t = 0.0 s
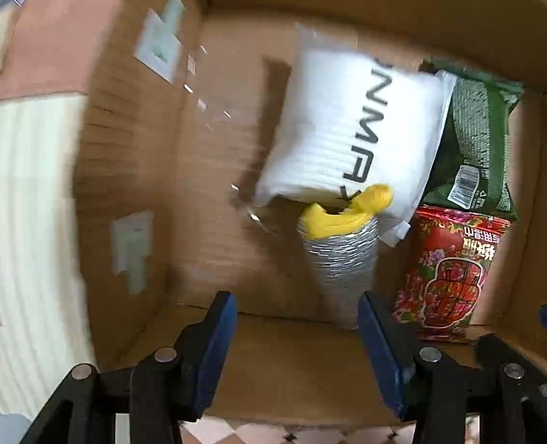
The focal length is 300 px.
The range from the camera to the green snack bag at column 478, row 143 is 15.5 centimetres.
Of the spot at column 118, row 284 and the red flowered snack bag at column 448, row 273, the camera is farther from the red flowered snack bag at column 448, row 273.
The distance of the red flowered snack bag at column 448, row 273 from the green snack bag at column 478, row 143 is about 9.0 centimetres.
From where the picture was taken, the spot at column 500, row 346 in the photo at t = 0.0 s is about 9.4 centimetres away.
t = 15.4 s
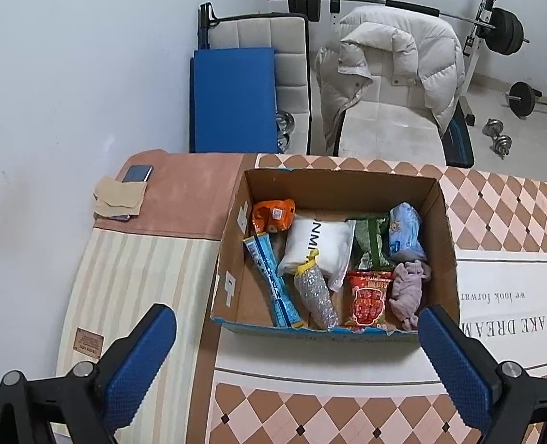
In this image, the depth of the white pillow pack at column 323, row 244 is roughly 45.5 centimetres.
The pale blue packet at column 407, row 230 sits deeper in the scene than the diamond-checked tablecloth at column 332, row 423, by 7.6 centimetres.
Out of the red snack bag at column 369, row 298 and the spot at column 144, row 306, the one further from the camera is the spot at column 144, row 306.
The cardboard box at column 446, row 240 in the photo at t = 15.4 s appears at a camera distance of 39.3 centimetres.
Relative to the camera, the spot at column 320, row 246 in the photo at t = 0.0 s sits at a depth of 14.4 centimetres.
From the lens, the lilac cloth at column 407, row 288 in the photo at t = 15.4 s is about 41.1 centimetres away.
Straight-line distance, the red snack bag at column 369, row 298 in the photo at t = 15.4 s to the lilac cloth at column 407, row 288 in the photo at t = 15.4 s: 6.3 centimetres.
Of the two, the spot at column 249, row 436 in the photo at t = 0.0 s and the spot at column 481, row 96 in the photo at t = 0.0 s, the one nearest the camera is the spot at column 481, row 96 in the photo at t = 0.0 s.
